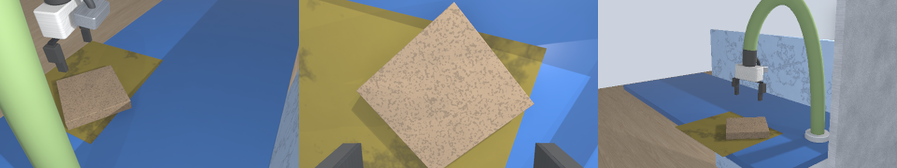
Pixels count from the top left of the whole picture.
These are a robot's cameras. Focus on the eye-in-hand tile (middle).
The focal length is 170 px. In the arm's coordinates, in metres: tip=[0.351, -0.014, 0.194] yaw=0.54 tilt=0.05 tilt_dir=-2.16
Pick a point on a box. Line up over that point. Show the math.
Box: at (445, 91)
Where the gripper would land: (451, 99)
Error right in the image: about -0.008 m
Error up in the image: about 0.010 m
Image right, in the arm's axes = (cos(yaw), sin(yaw)) = (cos(0.54), sin(0.54)) = (0.858, 0.514)
Image up, in the arm's axes = (-sin(yaw), cos(yaw)) = (-0.514, 0.858)
Move = error right * image right + error up * image up = -0.008 * (0.858, 0.514) + 0.010 * (-0.514, 0.858) = (-0.012, 0.004) m
New position = tip + move = (0.351, -0.014) + (-0.012, 0.004) = (0.339, -0.010) m
Length of the move = sqrt((-0.012)^2 + 0.004^2) = 0.013 m
Already lined up (within 0.02 m)? 0.013 < 0.02, so yes
